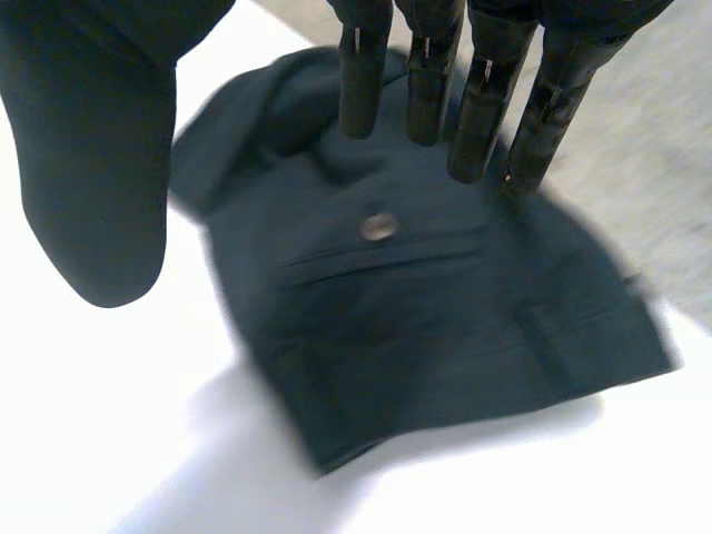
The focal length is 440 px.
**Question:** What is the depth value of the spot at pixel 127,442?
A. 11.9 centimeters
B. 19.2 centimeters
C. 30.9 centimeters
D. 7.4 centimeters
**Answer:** C.

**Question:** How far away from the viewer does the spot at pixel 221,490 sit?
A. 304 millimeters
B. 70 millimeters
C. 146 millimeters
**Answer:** A.

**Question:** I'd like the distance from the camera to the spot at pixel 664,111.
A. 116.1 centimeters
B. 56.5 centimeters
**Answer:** B.

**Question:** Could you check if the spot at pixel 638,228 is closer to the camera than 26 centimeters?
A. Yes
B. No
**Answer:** B.

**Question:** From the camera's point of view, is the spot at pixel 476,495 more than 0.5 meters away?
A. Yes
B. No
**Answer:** B.

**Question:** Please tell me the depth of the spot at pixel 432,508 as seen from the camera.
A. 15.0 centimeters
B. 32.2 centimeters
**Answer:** B.

